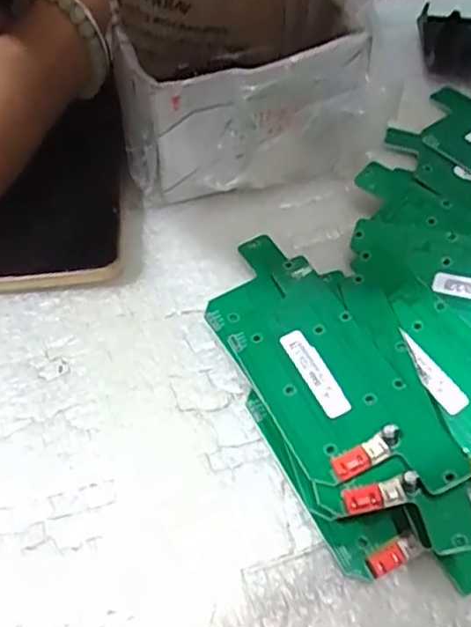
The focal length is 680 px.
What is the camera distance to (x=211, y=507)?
280 millimetres

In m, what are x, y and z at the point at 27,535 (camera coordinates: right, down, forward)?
(-0.083, 0.089, 0.272)

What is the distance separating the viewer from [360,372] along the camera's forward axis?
0.29 meters

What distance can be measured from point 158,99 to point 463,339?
182 mm

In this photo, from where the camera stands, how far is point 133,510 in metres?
0.28

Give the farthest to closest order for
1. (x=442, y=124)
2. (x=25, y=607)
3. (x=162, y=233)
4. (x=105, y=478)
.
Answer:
(x=442, y=124) > (x=162, y=233) > (x=105, y=478) > (x=25, y=607)

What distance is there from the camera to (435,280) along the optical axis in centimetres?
32.4

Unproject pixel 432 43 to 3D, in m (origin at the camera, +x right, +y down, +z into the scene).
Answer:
(0.135, -0.184, 0.463)

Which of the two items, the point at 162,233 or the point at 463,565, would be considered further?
the point at 162,233

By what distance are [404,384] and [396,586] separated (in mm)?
79

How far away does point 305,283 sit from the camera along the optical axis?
0.33 metres

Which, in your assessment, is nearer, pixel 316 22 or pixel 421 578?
pixel 421 578

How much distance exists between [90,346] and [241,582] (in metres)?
0.13

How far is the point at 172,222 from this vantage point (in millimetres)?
369

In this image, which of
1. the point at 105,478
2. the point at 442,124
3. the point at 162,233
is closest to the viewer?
the point at 105,478

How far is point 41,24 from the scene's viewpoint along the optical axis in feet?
1.14

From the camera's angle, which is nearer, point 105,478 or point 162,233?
point 105,478

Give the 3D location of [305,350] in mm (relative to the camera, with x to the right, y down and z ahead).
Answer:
(31, 17, 300)

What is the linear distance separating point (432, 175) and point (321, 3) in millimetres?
119

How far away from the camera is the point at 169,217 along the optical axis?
1.220ft

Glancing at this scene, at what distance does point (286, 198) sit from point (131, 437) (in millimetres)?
164

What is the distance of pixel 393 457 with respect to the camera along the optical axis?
26.1 centimetres

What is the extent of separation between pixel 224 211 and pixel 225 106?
0.188ft
